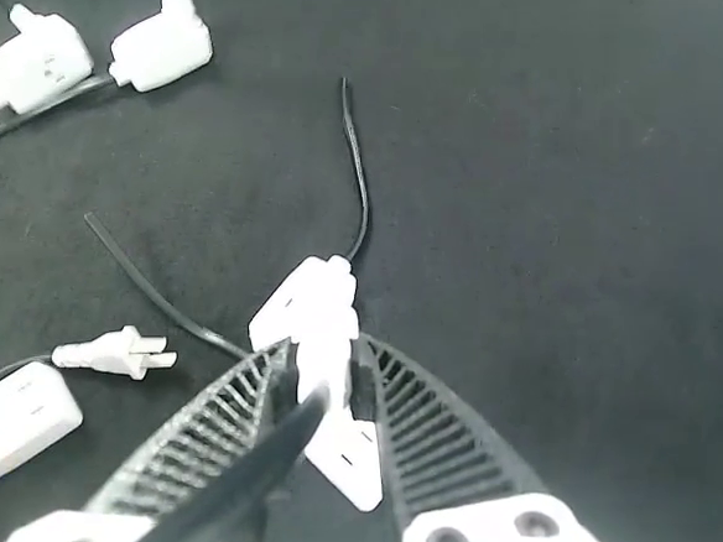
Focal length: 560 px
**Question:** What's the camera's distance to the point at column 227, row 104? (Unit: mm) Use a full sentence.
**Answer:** The point at column 227, row 104 is at a depth of 311 mm.

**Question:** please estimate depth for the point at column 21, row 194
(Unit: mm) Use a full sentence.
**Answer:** The point at column 21, row 194 is at a depth of 280 mm.

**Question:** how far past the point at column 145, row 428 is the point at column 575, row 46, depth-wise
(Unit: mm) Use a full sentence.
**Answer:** Relative to the point at column 145, row 428, the point at column 575, row 46 is further back by 104 mm.

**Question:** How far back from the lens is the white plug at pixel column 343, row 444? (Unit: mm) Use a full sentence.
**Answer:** The distance from the camera to the white plug at pixel column 343, row 444 is 227 mm.

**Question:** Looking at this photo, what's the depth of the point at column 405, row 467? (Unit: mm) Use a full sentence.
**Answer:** From the viewpoint of this photo, the point at column 405, row 467 is 89 mm away.

